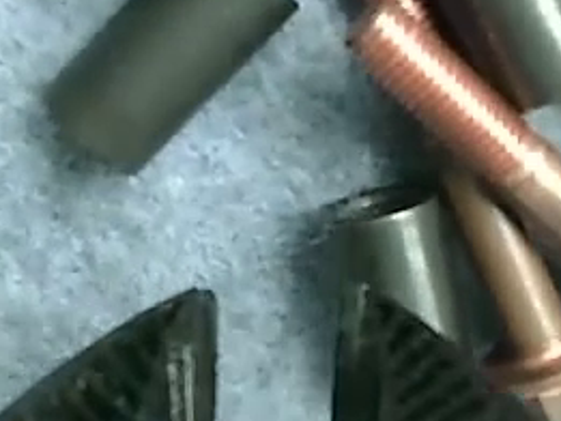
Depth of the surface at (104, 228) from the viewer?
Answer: approximately 0.148 m
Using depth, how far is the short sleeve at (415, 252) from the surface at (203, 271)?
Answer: approximately 0.034 m
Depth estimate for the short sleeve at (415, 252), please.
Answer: approximately 0.135 m
